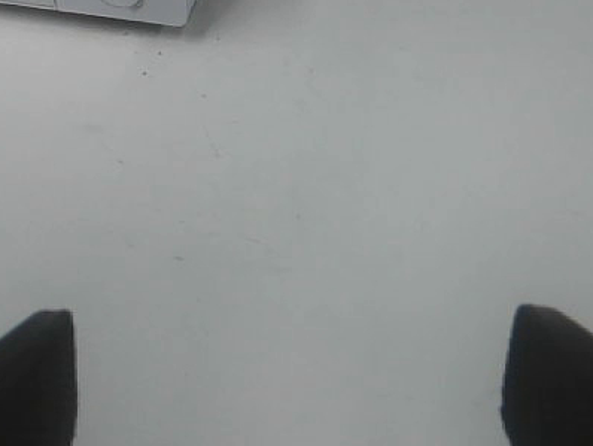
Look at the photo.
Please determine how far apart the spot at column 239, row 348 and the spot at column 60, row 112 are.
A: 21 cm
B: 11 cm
A: 21 cm
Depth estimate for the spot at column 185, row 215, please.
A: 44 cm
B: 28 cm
A: 44 cm
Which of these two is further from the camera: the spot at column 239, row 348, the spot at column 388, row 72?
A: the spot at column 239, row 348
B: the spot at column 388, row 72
B: the spot at column 388, row 72
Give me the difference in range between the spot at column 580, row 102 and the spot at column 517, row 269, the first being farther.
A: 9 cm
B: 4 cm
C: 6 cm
A: 9 cm
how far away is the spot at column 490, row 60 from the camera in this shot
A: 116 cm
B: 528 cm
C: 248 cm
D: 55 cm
D: 55 cm
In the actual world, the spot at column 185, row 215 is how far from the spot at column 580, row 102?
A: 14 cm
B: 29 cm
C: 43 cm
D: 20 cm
B: 29 cm
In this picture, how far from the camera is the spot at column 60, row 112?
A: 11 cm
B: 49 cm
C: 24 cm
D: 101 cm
B: 49 cm
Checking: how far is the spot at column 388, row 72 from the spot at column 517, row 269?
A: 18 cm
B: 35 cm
A: 18 cm
